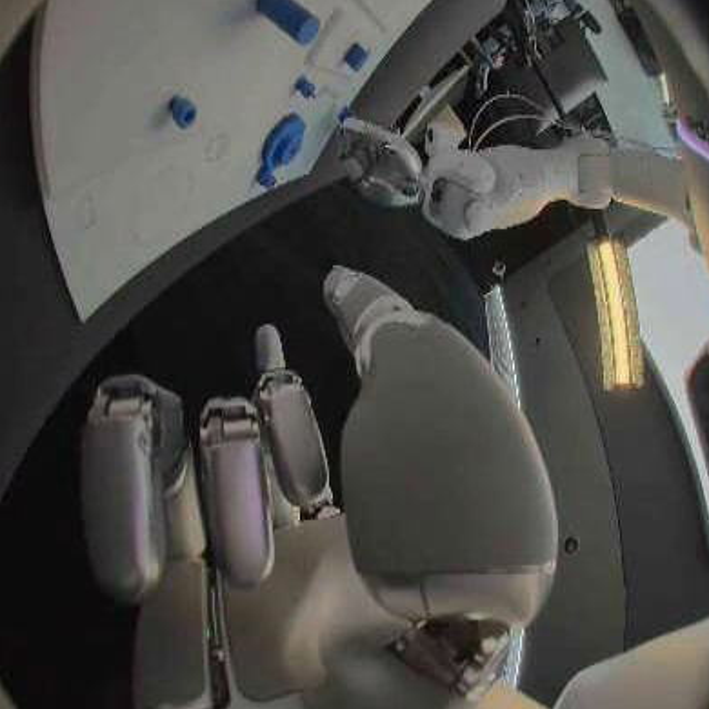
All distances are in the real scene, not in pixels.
Straight-line distance, the point at (x=257, y=148) to the point at (x=277, y=149): 28mm.
The range from the camera to the point at (x=213, y=173) is 189mm.
Measured from the camera, the closer of the point at (x=542, y=313) and the point at (x=277, y=149) is the point at (x=277, y=149).
In camera coordinates, the point at (x=522, y=255) has a depth of 2276mm.
The point at (x=257, y=148) sits 222mm from the camera.
The point at (x=199, y=206) sits 204mm from the camera.
The vector from the point at (x=542, y=313) to the point at (x=213, y=173) has a length of 2399mm.
